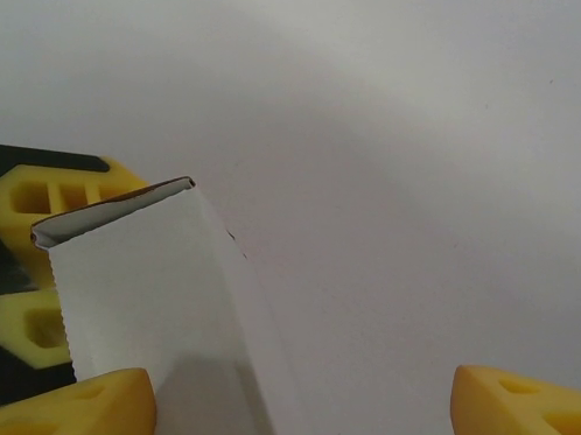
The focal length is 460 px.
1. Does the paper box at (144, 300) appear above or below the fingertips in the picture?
In the picture, the paper box at (144, 300) is above the fingertips.
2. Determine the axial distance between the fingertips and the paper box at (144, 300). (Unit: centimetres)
1.3 centimetres from the fingertips.
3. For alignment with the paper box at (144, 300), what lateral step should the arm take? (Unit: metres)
0.034 metres left to line up with the paper box at (144, 300).
